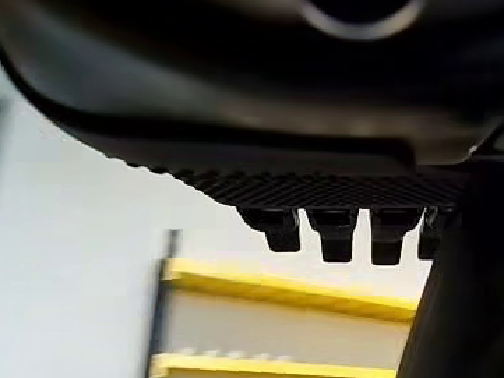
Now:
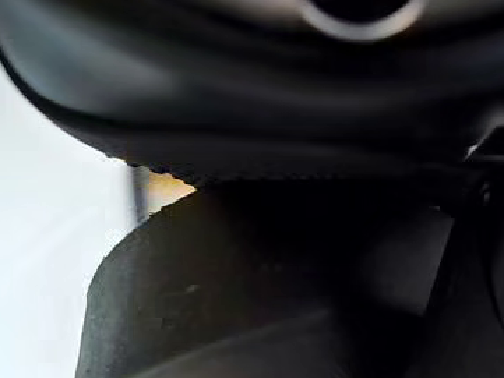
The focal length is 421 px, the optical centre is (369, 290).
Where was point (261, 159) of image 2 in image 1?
on the gripper
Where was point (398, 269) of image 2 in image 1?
out of view
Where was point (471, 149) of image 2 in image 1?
on the gripper
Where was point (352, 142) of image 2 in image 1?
on the gripper
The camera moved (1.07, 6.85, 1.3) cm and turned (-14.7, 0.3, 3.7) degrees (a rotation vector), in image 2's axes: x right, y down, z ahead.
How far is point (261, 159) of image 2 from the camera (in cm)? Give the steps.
Same point in image 1: it moves with the camera, so can't triangulate
Depth by eye: about 6.6 cm
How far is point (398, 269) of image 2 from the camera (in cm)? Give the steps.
Same point in image 1: out of view, so can't triangulate
Depth by eye: about 8.8 cm
